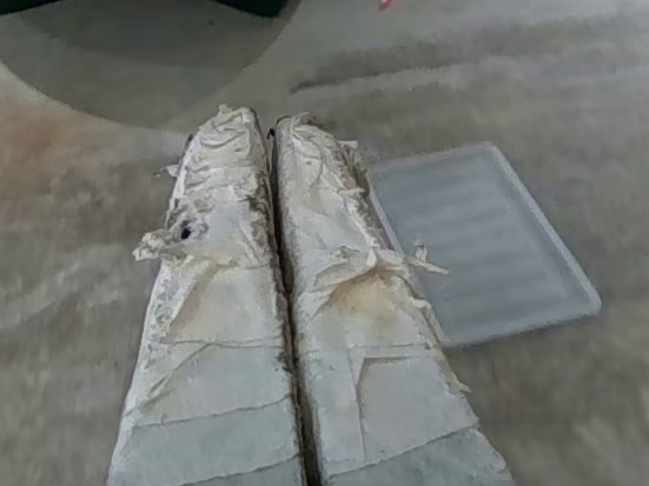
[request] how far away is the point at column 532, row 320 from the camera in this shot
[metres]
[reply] Roughly 0.865 m.
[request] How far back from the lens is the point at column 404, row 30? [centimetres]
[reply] Looks like 120.6 cm.
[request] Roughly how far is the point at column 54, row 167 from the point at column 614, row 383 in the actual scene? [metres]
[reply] I get 0.731 m.
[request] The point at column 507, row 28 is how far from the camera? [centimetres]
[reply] Looks like 120.6 cm.
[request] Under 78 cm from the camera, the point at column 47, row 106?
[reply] No
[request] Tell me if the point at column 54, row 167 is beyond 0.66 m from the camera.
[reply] Yes
